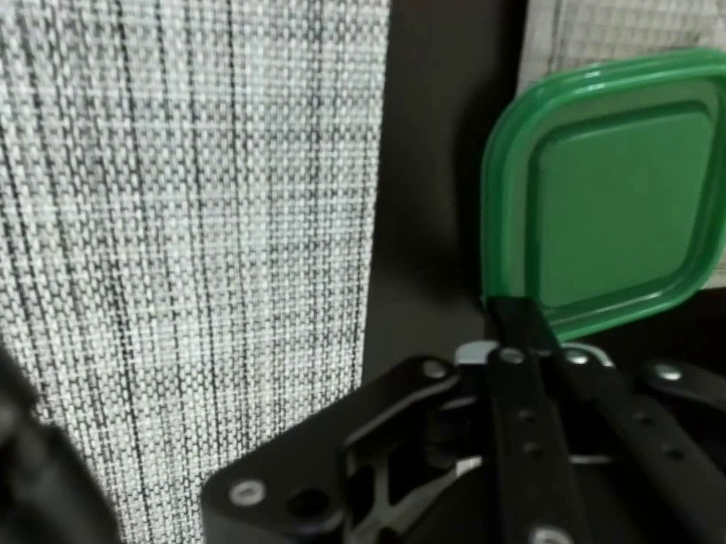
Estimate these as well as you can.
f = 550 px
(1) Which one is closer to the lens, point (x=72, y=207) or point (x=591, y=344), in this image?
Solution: Point (x=72, y=207).
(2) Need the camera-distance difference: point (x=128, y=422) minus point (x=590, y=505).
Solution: 3.0 inches.
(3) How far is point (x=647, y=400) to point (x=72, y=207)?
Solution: 5.0 inches.
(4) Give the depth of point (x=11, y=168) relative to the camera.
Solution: 4.8 inches.
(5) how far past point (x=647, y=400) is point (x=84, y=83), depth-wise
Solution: 0.8 inches.
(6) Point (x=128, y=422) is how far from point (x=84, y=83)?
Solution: 3.5 inches.
